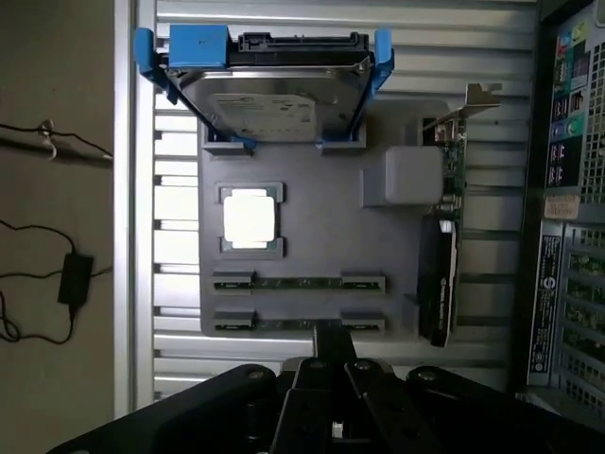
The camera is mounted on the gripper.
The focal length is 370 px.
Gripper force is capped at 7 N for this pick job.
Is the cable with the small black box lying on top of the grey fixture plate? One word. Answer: No
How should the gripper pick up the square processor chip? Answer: Grip it lightly by its opposite edges and lift straight up, keeping off the underside contacts.
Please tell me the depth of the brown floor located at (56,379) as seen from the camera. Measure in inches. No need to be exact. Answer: 49 in.
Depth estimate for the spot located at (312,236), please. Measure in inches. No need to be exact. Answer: 13 in.
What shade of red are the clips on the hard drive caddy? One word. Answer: Blue
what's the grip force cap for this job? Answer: 7 N
